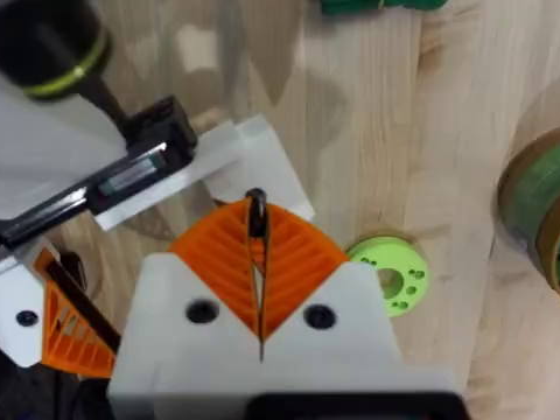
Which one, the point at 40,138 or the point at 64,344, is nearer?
the point at 40,138

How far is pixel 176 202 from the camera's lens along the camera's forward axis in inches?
15.49

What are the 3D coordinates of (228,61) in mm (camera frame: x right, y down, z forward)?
(-42, -120, 340)

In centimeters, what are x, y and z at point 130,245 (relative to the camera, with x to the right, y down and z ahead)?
(-14.7, 3.5, 41.0)

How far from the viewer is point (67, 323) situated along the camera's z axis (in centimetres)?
22.9

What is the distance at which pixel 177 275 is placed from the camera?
13.1cm

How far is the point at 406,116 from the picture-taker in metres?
0.372

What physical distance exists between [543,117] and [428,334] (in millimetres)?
249

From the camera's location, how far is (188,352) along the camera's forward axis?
0.351 feet

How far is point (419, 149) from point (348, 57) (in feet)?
0.346

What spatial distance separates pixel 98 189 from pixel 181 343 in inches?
3.65

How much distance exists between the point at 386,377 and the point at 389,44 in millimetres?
303

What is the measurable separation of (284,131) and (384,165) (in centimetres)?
9.7

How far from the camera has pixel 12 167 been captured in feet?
0.415

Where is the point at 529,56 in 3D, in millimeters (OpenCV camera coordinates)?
(202, -125, 358)

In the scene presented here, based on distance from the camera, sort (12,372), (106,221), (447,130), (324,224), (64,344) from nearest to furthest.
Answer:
(106,221) < (64,344) < (12,372) < (447,130) < (324,224)

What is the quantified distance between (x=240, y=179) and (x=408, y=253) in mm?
259

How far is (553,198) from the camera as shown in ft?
1.093

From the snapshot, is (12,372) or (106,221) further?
(12,372)

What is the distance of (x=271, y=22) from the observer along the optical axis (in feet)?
1.083

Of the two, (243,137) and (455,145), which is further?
(455,145)

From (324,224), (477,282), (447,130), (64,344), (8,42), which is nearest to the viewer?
(8,42)

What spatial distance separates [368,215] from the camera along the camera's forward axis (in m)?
0.413
